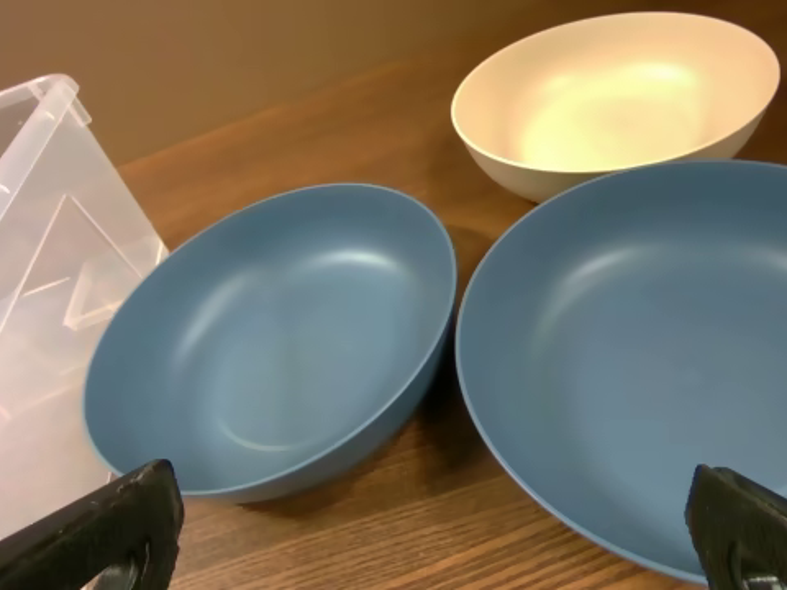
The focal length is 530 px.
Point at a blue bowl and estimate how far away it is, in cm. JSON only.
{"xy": [264, 361], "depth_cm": 31.1}
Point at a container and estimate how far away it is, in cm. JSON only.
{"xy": [46, 246], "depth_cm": 27.7}
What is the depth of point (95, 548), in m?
0.071
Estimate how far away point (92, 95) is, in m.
0.506
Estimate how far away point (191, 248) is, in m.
0.330
